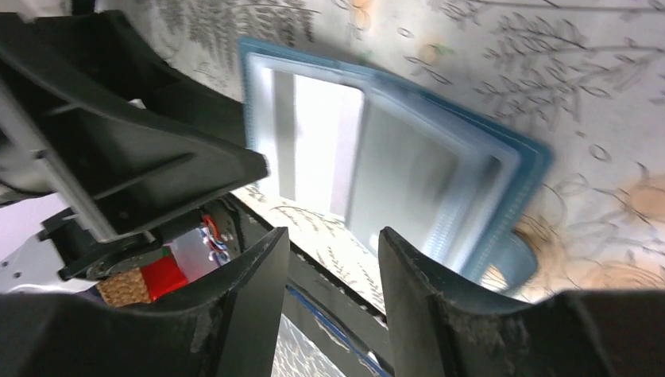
When point (192,145) and point (431,118) are compared by distance to the camera, the closer is point (431,118).
Along the camera's viewing axis, point (440,44) is 133 mm out.
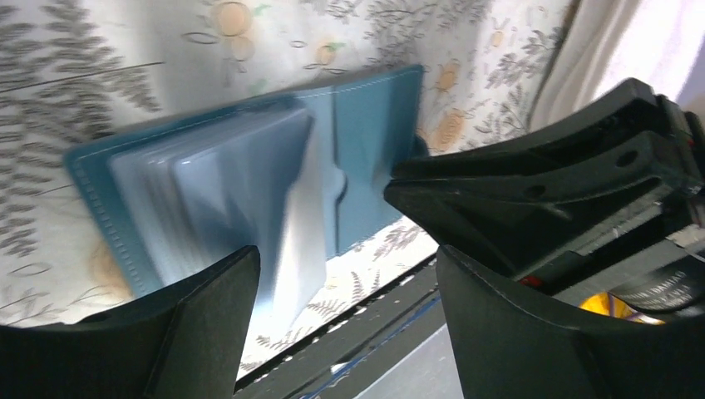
When point (203,316) and point (614,96) are compared by distance to the camera, the closer is point (203,316).
Along the camera's viewing axis, point (277,145) is 138 mm out.
